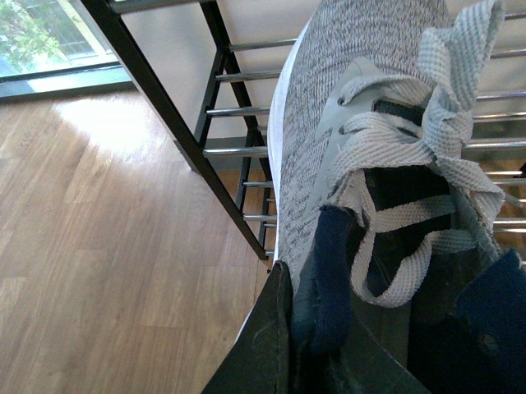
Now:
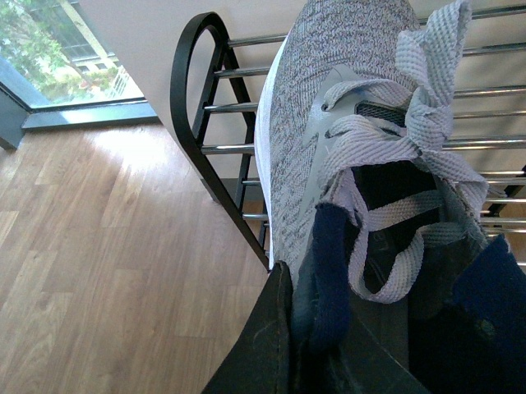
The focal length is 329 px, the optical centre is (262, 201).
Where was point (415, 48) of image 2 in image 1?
moved
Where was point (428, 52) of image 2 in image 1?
moved
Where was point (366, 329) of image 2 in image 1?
on the gripper
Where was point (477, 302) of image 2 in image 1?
on the gripper
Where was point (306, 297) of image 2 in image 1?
on the gripper
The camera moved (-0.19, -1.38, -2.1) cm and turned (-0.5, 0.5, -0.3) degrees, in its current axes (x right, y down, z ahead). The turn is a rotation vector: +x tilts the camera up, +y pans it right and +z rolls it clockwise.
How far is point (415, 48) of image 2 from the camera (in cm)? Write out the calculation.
Match in image 1: it moved, so can't triangulate
Estimated depth ≈ 8.7 cm
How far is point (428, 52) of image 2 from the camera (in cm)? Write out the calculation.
Match in image 1: it moved, so can't triangulate
Estimated depth ≈ 8.5 cm
